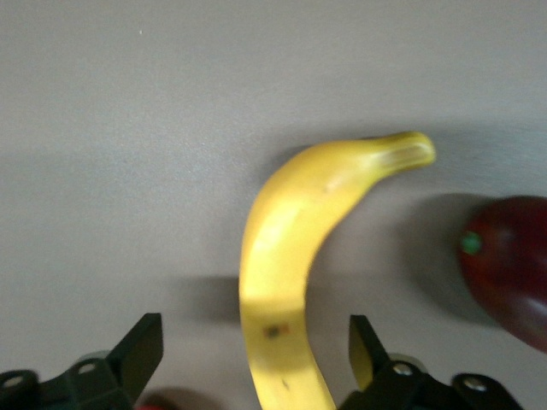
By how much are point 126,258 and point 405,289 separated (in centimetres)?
16.0

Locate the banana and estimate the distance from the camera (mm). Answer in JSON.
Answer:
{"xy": [286, 283], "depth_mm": 151}

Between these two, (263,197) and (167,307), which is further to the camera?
(167,307)

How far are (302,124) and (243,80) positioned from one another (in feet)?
0.126

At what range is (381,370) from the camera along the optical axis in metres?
0.108

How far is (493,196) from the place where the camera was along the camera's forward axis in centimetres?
16.4

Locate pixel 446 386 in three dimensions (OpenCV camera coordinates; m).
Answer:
(0.054, 0.057, 0.105)

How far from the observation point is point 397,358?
180 millimetres

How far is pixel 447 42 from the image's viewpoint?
0.158 m

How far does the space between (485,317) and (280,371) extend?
0.112 m

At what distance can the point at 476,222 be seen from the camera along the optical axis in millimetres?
139

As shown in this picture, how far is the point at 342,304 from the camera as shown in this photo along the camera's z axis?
0.603ft

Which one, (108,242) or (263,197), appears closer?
(263,197)

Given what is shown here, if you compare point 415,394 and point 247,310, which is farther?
point 247,310

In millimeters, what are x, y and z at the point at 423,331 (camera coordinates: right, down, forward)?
(80, 67, 180)

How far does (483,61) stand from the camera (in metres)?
0.157

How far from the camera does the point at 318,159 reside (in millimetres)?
149
